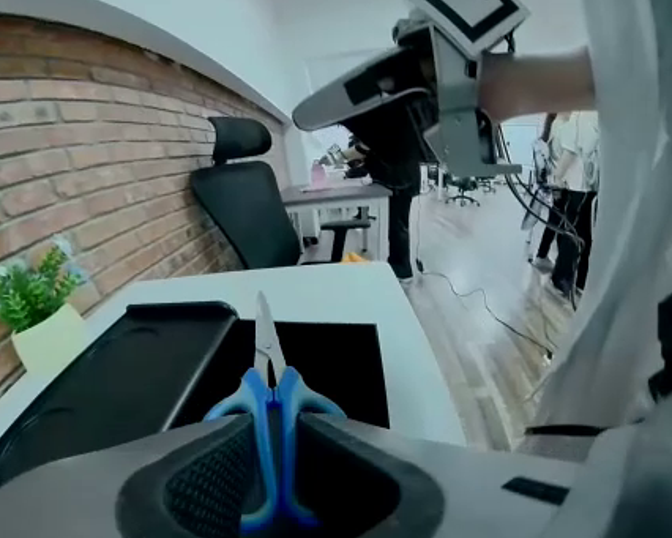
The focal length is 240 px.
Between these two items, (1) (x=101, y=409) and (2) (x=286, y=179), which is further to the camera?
(2) (x=286, y=179)

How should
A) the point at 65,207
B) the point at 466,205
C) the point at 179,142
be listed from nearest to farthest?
the point at 65,207
the point at 179,142
the point at 466,205

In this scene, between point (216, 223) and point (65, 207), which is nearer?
point (65, 207)

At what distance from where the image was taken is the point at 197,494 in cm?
4.9

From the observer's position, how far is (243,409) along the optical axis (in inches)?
3.60

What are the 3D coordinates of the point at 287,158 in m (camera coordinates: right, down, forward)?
(-0.526, -1.330, 2.723)

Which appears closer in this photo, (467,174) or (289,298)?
(467,174)

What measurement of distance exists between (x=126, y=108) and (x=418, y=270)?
6.536 feet

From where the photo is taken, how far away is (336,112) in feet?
0.595

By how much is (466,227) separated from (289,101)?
2423 millimetres

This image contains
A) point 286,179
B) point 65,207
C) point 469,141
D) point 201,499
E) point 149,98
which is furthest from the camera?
point 286,179

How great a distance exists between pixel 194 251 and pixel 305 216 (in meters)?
2.055

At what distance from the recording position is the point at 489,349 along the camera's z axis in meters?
1.137

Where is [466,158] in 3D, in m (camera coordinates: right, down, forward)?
(0.100, -0.083, 0.172)

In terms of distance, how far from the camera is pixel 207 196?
781mm

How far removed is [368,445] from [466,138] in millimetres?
200

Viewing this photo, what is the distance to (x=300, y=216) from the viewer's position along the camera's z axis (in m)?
2.774

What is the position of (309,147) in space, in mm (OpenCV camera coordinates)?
(-272, -1508, 2842)

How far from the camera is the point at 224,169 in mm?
895

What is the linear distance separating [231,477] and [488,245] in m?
2.805

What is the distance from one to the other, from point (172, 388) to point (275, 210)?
1.107 metres

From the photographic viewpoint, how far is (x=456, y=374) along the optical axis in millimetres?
1014

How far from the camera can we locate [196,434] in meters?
0.063
